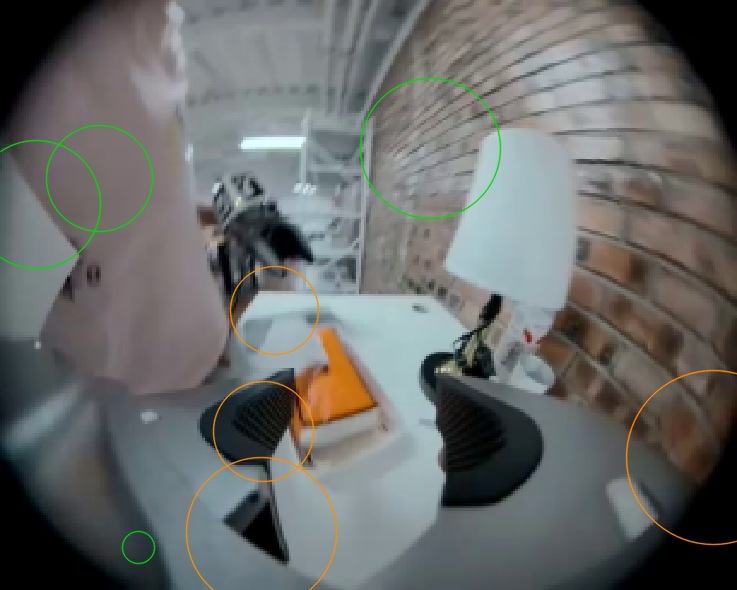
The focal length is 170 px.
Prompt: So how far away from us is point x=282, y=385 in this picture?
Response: roughly 7.4 centimetres

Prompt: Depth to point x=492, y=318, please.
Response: roughly 21.0 centimetres

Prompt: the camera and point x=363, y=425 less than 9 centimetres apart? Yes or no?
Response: no

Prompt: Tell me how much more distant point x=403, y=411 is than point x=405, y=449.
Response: roughly 5.7 centimetres

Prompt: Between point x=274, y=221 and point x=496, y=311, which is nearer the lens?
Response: point x=496, y=311

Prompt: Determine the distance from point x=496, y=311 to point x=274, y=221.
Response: roughly 37.9 centimetres

